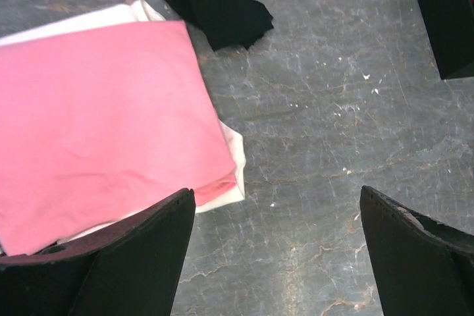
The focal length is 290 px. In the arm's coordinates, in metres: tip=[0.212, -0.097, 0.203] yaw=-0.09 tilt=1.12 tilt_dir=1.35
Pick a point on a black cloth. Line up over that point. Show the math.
Black cloth: pixel (234, 21)
Spot straight below the gripper: (238, 210)
Error right in the picture: about -0.015 m
Error up in the picture: about 0.214 m
Picture right, in the arm's axes = (cos(yaw), sin(yaw)) = (cos(-0.09), sin(-0.09)) = (0.996, -0.090)
Picture up, in the arm's axes = (-sin(yaw), cos(yaw)) = (0.090, 0.996)
Move = error right * picture right + error up * picture up = -0.015 * (0.996, -0.090) + 0.214 * (0.090, 0.996) = (0.004, 0.214) m
Goal = tip + move = (0.212, -0.097) + (0.004, 0.214) = (0.216, 0.117) m
Length of the move = sqrt(0.004^2 + 0.214^2) = 0.214 m
Lined up to begin with (within 0.02 m)? 0.214 >= 0.02, so no
